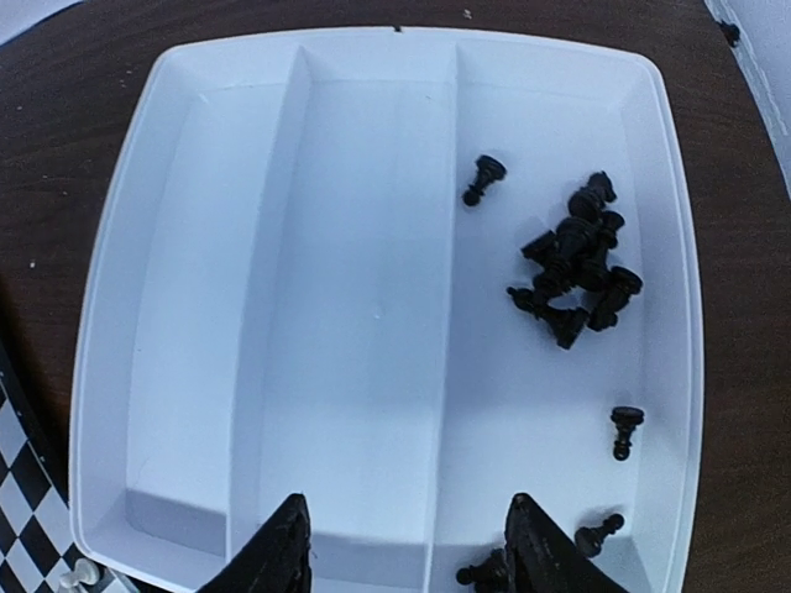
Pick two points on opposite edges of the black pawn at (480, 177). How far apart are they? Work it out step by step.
True span ~ 2.4 cm
Endpoints: (462, 197), (497, 160)
Apparent span = sqrt((497 - 462)**2 + (197 - 160)**2) = 51 px
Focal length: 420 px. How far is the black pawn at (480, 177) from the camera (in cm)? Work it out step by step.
Depth = focal length * true span / apparent span = 420 * 2.4 / 51 = 19.8 cm
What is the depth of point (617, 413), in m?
0.164
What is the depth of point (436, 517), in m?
0.166
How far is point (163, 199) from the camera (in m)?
0.204
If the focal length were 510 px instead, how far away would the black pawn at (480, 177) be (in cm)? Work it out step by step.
Depth = focal length * true span / apparent span = 510 * 2.4 / 51 = 24.0 cm
